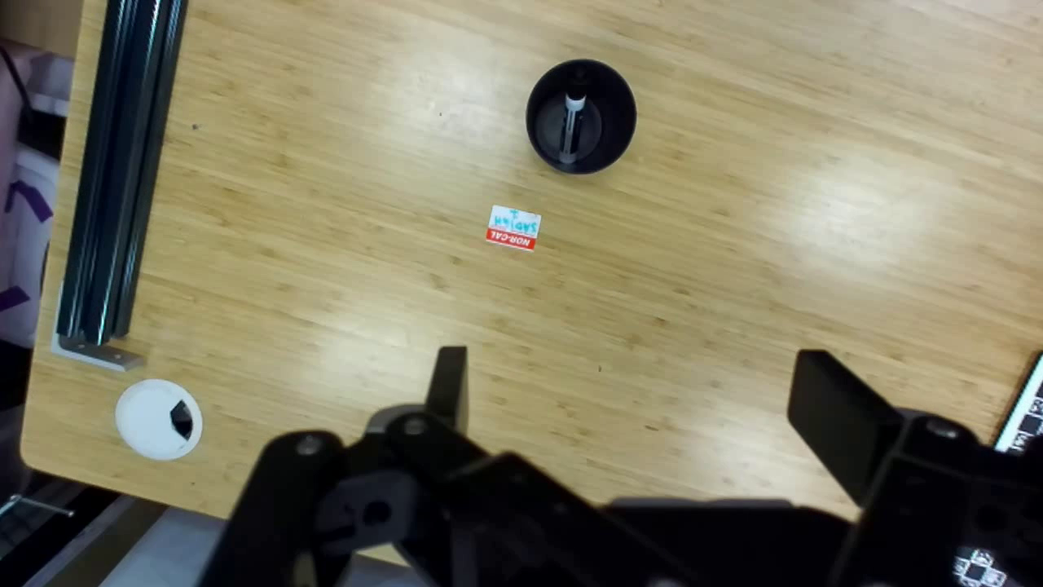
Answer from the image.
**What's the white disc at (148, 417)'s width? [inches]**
Approx. 3.8 inches

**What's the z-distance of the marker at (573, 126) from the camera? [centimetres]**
Approx. 53.4 centimetres

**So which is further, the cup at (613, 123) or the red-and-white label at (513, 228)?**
The red-and-white label

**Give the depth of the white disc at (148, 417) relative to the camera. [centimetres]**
Approx. 66.0 centimetres

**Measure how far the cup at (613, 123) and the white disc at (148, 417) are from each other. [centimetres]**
Approx. 58.5 centimetres

